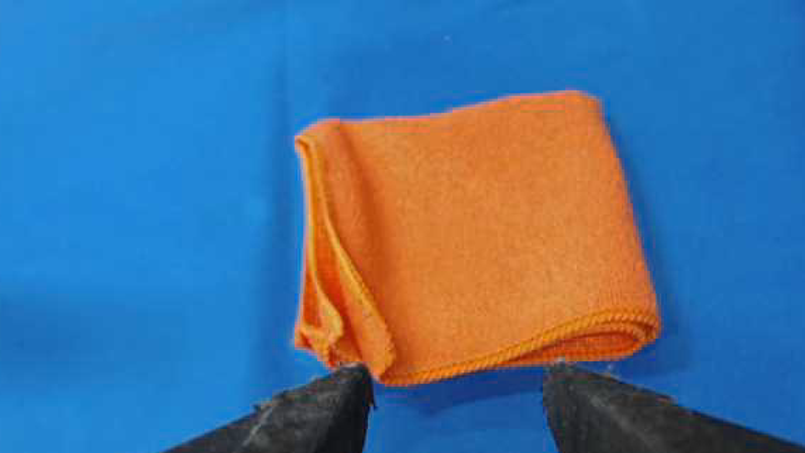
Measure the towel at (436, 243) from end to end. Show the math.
Physical size: about 13.8 cm
Opposite edges: (304, 260), (633, 218)
Size in the image = sqrt((633 - 304)^2 + (260 - 218)^2) = 332 px
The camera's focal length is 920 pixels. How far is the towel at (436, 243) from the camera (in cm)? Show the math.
Distance from the camera = focal length * physical size / size in the image = 920 * 13.8 / 332 = 38.2 cm
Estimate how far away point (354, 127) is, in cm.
43.3
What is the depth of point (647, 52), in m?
0.463
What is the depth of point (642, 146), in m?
0.424
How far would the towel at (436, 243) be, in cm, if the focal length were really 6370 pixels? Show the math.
Distance from the camera = focal length * physical size / size in the image = 6370 * 13.8 / 332 = 264.8 cm
